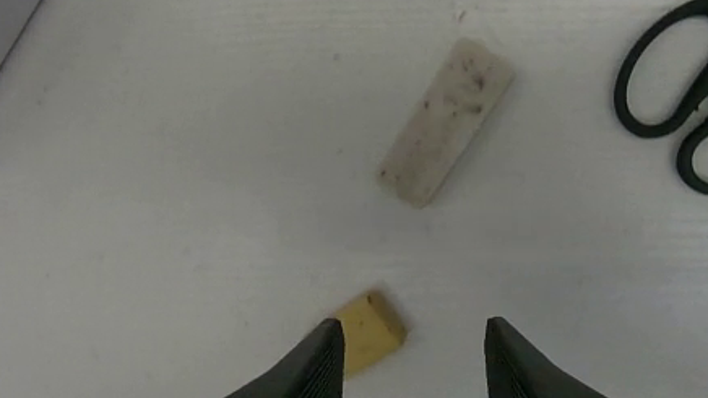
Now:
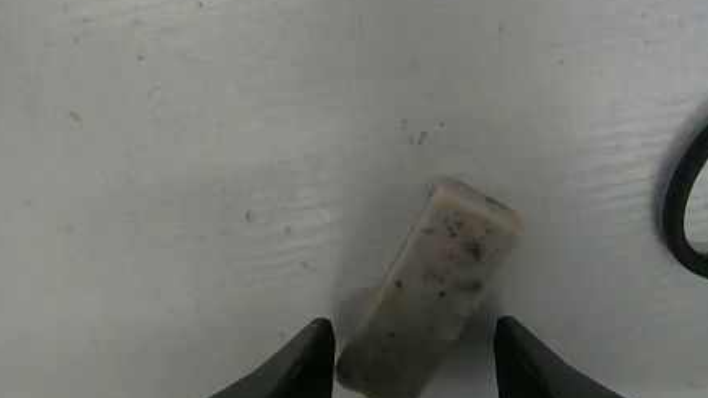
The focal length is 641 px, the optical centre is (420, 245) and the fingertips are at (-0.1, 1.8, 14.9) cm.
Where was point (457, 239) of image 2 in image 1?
[468, 73]
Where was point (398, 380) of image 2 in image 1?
[418, 180]
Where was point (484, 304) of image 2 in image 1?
[483, 124]
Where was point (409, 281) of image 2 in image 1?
[434, 103]
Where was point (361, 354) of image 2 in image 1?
[394, 155]
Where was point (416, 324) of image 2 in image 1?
[436, 136]
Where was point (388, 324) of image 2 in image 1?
[416, 134]
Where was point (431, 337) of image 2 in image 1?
[445, 147]
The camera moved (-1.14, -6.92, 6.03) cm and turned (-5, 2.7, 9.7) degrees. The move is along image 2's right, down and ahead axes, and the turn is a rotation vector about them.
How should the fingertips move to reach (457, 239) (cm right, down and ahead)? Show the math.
In image 1: (468, 73)
Lens distortion: small
With the camera's turn undone = (468, 73) rotated by (5, -2.7, -9.7) degrees = (404, 9)
Parallax in y = 9 − 239 = -230 px
Pixels from centre = 9 − 245 = -236 px
Depth = (focal length × move down − pixels from centre × move ahead) ÷ parallax = (641 × (-6.92) − (-236) × 6.03) ÷ (-230) = (-4435.72 − (-1423.08)) ÷ (-230) = -3012.64 ÷ (-230) = 13.1 cm
Right of the camera = (x − centre x) × depth ÷ focal length = (457 − 420) × 13.1 ÷ 641 = 0.8 cm
Down from the camera = (y − centre y) × depth ÷ focal length = (239 − 245) × 13.1 ÷ 641 = -0.1 cm
From the fingertips = (right, down, depth) − fingertips = (0.8, -0.1, 13.1) − (-0.1, 1.8, 14.9) = (0.9, -1.9, -1.8) cm
Between the fingers? no
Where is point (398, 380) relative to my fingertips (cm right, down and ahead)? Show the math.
In image 1: (418, 180)
Lens distortion: small
With the camera's turn undone = (418, 180) rotated by (5, -2.7, -9.7) degrees = (372, 127)
Parallax in y = 127 − 380 = -253 px
Pixels from centre = 127 − 245 = -118 px
Depth = (focal length × move down − pixels from centre × move ahead) ÷ parallax = (641 × (-6.92) − (-118) × 6.03) ÷ (-253) = (-4435.72 − (-711.54)) ÷ (-253) = -3724.18 ÷ (-253) = 14.7 cm
Right of the camera = (x − centre x) × depth ÷ focal length = (398 − 420) × 14.7 ÷ 641 = -0.5 cm
Down from the camera = (y − centre y) × depth ÷ focal length = (380 − 245) × 14.7 ÷ 641 = 3.1 cm
From the fingertips = (right, down, depth) − fingertips = (-0.5, 3.1, 14.7) − (-0.1, 1.8, 14.9) = (-0.4, 1.3, -0.2) cm
Between the fingers? yes
